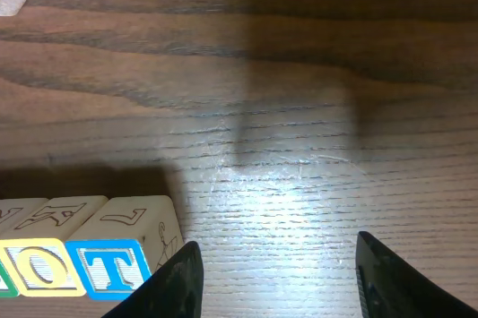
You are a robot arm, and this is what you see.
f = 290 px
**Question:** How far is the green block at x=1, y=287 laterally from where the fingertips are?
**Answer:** Left 11.0 centimetres.

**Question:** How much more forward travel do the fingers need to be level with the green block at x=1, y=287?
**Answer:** Approx. 1.3 centimetres.

